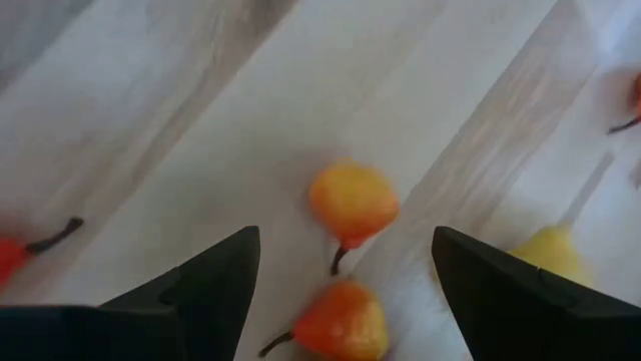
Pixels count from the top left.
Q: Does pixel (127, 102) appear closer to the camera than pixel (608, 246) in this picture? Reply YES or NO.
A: YES
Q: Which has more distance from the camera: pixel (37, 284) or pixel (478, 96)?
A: pixel (478, 96)
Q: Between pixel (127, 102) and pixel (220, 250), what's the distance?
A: 61 mm
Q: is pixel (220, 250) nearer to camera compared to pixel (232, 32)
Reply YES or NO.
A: YES
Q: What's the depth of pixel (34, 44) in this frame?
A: 95 mm
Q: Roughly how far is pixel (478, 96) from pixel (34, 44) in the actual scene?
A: 167 mm
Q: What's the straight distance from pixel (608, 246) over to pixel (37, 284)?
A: 291 mm
